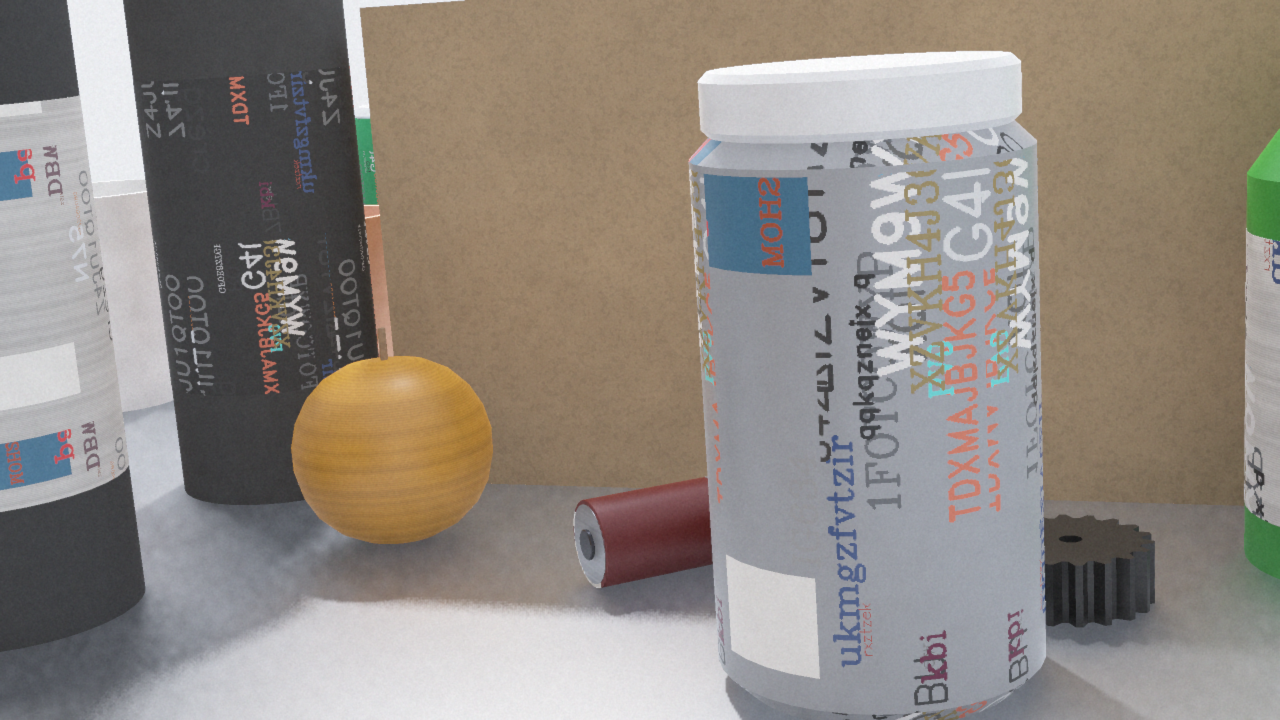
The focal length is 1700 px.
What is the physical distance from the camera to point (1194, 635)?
1.407 ft

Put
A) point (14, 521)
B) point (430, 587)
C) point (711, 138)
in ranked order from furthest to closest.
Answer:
1. point (430, 587)
2. point (14, 521)
3. point (711, 138)

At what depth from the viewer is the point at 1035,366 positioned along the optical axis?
385 millimetres

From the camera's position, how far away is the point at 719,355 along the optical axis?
1.267 ft

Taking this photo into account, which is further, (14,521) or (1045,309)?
(1045,309)

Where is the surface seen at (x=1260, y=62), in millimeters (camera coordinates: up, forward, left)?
(87, 499, -182)

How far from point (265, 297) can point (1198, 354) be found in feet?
1.01

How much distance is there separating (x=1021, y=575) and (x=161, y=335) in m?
0.49

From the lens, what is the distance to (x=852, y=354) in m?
0.36

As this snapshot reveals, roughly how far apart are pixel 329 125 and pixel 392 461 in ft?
0.46

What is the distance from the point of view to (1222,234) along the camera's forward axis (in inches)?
20.18

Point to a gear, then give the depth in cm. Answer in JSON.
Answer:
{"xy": [1096, 571], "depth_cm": 43.8}

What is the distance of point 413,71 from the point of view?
1.918ft

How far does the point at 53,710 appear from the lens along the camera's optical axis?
431mm

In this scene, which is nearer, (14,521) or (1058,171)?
(14,521)

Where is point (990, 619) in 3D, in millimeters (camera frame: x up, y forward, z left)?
(-58, 381, -79)

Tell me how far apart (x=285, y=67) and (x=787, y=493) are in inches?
11.19

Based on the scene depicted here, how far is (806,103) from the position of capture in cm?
35.8
